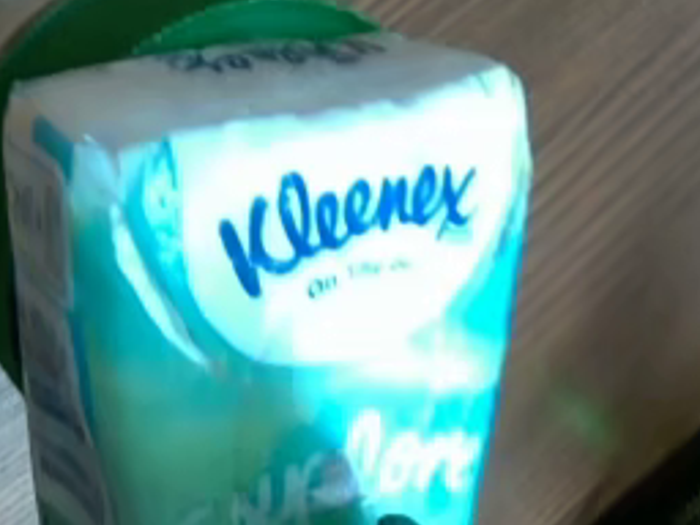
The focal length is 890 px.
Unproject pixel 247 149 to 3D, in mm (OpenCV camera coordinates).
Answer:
(-9, -10, 76)

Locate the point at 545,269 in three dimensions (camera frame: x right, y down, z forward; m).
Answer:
(0.061, 0.002, 0.308)

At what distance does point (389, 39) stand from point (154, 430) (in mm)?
52

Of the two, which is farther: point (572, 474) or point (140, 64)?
point (572, 474)

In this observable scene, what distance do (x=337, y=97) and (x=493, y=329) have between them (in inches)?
1.39

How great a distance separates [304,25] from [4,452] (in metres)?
0.14

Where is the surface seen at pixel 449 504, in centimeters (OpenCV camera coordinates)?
(1.1, 2.9, 11.1)

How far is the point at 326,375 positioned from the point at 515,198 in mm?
29

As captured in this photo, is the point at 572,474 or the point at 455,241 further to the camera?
the point at 572,474

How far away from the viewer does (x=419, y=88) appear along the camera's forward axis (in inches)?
3.52

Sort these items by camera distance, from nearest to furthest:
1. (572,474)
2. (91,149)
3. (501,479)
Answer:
(91,149), (501,479), (572,474)

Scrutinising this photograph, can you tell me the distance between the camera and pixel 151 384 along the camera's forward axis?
0.08m

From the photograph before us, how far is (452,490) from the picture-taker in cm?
11.0

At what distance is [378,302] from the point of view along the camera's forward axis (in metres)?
0.09

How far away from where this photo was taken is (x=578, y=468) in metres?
0.38

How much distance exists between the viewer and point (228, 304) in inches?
3.12

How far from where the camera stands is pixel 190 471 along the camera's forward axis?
85 mm

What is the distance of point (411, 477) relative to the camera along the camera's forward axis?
0.343 ft

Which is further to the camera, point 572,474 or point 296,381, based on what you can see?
point 572,474

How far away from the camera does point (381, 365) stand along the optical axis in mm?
94

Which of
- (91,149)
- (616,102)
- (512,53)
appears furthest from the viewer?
(616,102)

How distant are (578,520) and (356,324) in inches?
13.22

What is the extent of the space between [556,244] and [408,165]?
22.6cm
